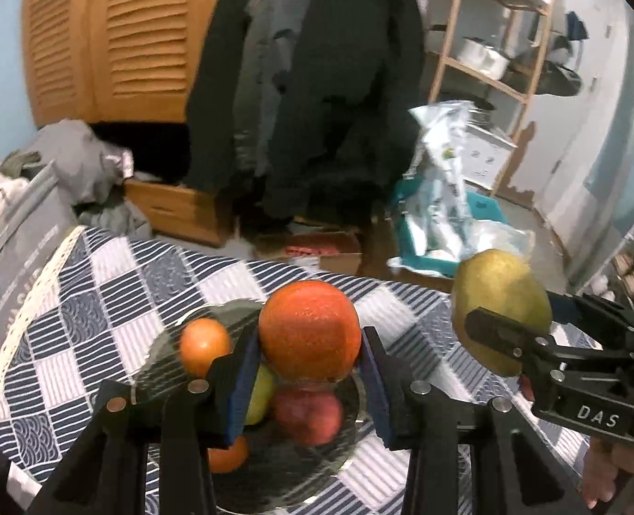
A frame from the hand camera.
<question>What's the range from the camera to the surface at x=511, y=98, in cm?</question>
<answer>77.5</answer>
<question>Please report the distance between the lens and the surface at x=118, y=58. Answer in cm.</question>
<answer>42.7</answer>
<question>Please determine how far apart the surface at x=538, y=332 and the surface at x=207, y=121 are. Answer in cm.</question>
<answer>58.6</answer>
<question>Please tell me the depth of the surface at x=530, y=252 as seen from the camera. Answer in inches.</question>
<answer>20.3</answer>
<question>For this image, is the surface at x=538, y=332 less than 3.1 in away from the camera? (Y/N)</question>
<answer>N</answer>
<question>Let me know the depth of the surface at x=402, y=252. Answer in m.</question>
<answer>0.561</answer>
